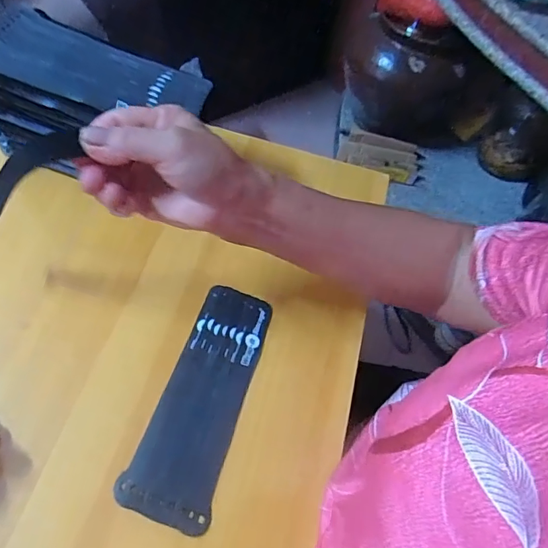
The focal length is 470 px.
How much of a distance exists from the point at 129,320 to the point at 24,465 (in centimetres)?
14.2

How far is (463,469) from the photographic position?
0.808ft

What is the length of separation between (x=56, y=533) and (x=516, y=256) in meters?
0.378

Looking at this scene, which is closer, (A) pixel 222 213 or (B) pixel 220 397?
(A) pixel 222 213

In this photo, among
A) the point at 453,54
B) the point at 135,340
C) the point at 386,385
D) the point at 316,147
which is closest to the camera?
the point at 135,340

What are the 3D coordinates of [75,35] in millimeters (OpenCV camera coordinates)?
(-188, -225, 418)

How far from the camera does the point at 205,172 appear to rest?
0.949 feet

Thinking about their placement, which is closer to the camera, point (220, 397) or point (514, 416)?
point (514, 416)

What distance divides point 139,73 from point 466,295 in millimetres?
334

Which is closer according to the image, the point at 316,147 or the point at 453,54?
the point at 453,54

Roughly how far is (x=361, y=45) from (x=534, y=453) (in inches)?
40.87

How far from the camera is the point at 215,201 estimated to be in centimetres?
30.2

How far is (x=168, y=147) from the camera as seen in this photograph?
10.96 inches

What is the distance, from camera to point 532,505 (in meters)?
0.219

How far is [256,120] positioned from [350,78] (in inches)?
10.89

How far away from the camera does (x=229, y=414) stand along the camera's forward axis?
38.8 centimetres

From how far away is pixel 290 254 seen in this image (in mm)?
349

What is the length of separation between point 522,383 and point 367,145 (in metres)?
1.034

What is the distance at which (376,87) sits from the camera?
1.125 metres

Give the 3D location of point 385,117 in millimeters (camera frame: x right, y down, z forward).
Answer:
(266, -387, 1169)

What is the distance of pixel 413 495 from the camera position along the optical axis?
0.254 m

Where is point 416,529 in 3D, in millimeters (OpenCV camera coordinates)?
(70, 128, 244)

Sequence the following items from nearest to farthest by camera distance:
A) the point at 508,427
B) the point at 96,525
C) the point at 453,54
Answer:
the point at 508,427, the point at 96,525, the point at 453,54
